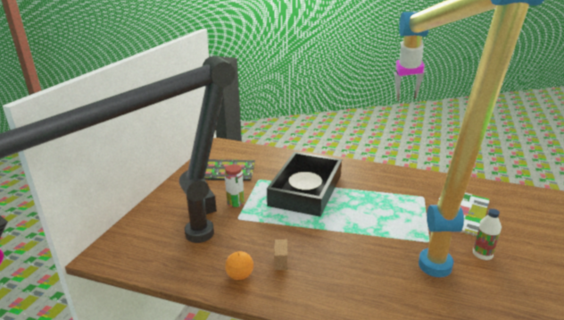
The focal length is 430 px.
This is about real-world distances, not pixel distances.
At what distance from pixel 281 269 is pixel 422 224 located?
20.37 inches

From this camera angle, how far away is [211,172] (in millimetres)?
1730

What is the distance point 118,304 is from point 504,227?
1359mm

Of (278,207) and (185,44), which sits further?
(185,44)

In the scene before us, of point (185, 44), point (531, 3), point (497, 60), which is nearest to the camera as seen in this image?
point (531, 3)

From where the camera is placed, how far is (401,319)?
3.547 feet

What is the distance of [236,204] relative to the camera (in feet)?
4.993

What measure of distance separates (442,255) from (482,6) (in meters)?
0.667

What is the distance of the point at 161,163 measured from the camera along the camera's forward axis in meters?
1.669

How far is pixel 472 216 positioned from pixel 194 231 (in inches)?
36.77

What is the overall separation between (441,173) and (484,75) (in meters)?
0.913

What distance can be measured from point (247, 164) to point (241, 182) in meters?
0.293

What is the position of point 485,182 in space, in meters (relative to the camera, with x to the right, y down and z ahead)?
(0.808, 0.091, 1.665)

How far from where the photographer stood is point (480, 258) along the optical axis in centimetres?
127.5

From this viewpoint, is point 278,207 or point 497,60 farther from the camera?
point 278,207

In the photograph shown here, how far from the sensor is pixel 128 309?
63.29 inches

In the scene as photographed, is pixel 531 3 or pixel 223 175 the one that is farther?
pixel 223 175

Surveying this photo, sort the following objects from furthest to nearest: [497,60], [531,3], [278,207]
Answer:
[278,207] > [497,60] > [531,3]

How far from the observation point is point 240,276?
3.889 feet

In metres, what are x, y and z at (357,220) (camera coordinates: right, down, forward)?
(0.258, 0.206, 1.457)

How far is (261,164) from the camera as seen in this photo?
1.811 metres

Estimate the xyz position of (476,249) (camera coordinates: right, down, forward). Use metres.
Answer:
(0.591, 0.274, 1.281)

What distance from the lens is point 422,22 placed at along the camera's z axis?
1.215 meters
